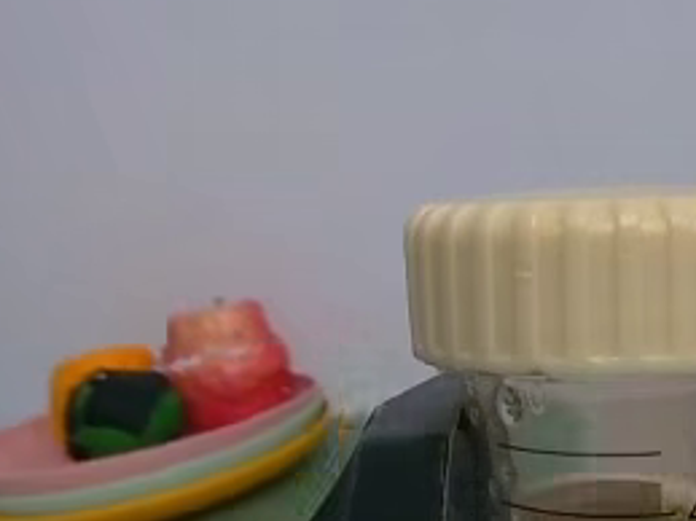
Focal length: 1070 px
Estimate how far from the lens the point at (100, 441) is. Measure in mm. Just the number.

530

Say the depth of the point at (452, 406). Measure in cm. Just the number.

8.8

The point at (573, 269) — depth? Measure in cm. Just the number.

7.5

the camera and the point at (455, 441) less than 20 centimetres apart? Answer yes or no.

Yes.

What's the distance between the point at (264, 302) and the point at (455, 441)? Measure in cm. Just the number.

56.5

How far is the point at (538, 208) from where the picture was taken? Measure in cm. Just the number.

7.7

